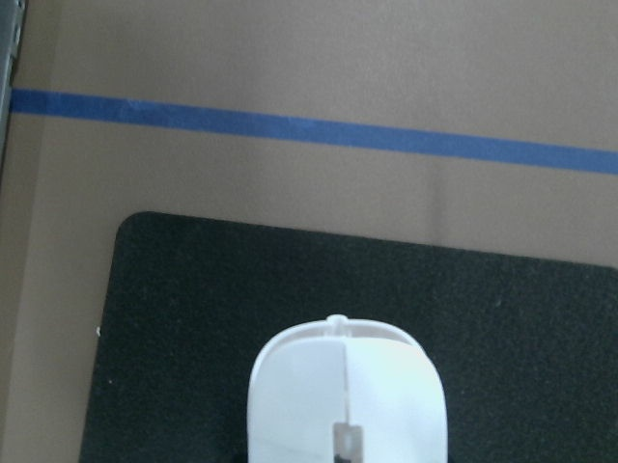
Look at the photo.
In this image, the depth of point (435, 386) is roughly 5.7 in.
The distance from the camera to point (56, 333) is 6.5 in.
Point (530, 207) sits 7.2 in from the camera.
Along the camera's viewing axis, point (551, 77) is 7.4 in out.
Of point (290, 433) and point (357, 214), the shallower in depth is point (290, 433).
